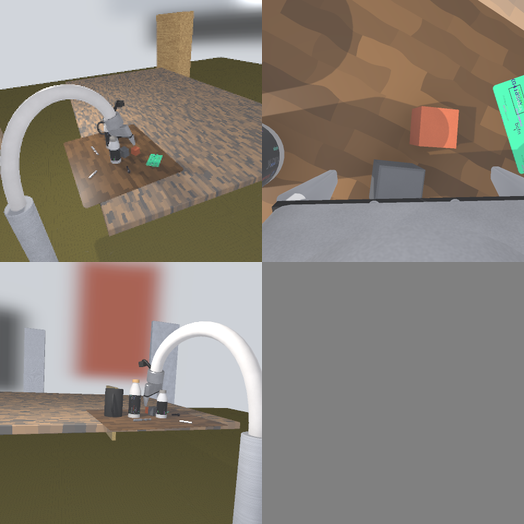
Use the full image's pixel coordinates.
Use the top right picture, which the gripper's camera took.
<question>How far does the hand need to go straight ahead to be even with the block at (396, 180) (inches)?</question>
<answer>0.5</answer>
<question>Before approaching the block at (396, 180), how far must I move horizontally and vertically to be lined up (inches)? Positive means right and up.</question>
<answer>-0.5, -0.4</answer>
